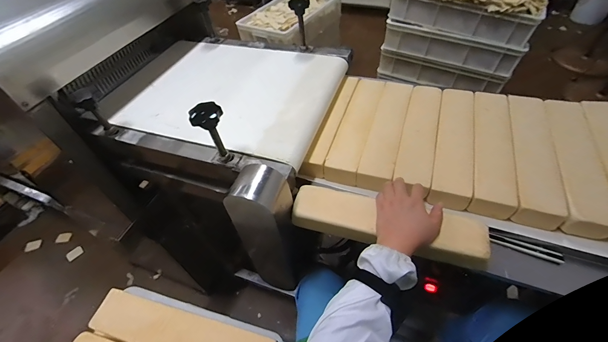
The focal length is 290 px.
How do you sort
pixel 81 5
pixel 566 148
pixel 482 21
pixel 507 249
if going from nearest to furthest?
pixel 507 249 → pixel 566 148 → pixel 81 5 → pixel 482 21

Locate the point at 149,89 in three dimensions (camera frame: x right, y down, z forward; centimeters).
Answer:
(-43.3, -22.9, 81.8)

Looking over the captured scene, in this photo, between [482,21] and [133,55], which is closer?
[133,55]

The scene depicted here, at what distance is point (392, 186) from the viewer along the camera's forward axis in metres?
0.564

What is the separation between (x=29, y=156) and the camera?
4.778 ft

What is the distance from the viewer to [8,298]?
136.4cm

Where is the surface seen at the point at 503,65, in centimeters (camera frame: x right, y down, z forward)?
(89.8, -47.4, 131.1)

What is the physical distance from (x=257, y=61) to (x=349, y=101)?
0.305 metres

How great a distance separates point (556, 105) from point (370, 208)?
538 mm

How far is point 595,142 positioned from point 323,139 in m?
0.565

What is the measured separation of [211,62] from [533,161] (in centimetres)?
86.1

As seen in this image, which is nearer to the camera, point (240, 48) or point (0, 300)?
point (240, 48)

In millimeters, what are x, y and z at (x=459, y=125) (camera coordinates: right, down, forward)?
(367, -107, 689)

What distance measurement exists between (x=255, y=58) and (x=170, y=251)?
2.319 feet

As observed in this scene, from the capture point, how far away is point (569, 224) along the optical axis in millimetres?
542

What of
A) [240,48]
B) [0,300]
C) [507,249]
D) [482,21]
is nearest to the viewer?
[507,249]

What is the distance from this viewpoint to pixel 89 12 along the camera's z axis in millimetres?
698

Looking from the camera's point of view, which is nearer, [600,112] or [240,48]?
[600,112]

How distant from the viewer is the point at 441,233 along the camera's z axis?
20.41 inches

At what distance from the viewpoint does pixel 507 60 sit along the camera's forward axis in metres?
1.283

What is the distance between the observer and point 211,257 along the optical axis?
1.105 m

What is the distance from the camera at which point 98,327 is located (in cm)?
53.9

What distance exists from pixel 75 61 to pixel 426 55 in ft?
4.685
